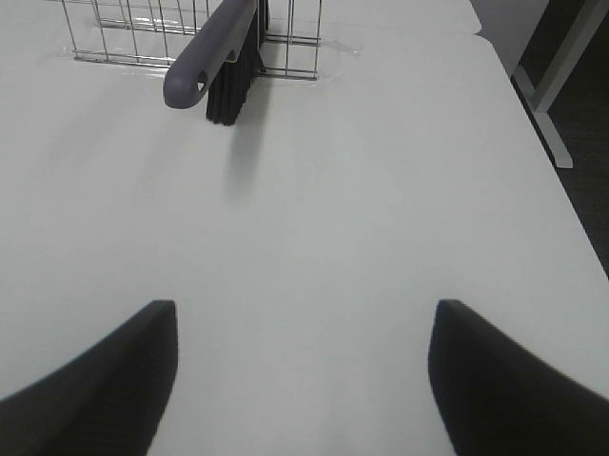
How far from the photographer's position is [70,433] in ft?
0.22

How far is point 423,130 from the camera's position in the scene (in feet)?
1.84

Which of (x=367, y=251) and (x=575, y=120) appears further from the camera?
(x=575, y=120)

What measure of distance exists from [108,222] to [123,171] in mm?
67

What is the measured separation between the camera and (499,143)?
55.3cm

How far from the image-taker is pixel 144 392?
0.10m

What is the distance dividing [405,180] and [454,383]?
0.41 m

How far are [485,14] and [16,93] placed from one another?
114.7cm

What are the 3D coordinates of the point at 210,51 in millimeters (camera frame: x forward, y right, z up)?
(408, -80, 137)

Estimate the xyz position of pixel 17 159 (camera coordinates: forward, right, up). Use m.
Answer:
(0.479, -0.286, 0.053)

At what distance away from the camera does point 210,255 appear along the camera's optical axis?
1.380 ft

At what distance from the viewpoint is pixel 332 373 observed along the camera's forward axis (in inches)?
14.06

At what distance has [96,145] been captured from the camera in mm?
500

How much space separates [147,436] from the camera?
0.10 meters

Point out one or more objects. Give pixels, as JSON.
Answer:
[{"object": "wire rack", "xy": [144, 32]}]

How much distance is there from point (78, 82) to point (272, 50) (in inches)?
9.64

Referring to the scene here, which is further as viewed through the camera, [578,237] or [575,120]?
[575,120]

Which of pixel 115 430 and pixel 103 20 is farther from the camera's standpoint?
pixel 103 20
